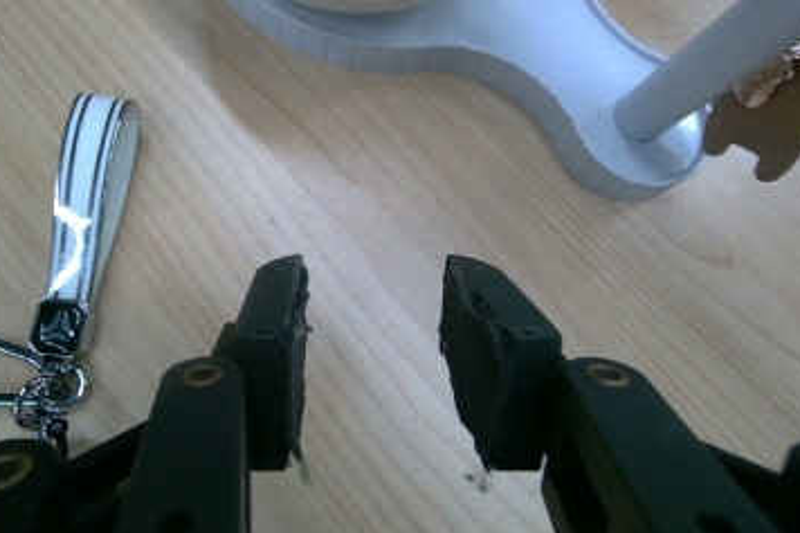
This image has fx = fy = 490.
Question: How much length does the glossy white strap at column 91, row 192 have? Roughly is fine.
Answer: 0.07 metres

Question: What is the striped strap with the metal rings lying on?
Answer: A light wooden surface

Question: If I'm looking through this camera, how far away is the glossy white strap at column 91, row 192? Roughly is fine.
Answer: 0.16 metres

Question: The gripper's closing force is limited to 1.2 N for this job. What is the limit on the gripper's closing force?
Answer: 1.2 N

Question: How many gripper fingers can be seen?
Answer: Two

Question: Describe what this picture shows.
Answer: A black two-fingered gripper is held open over a light wooden surface, with a striped strap keychain on the left and a pale blue-grey stand with a post at the top right.

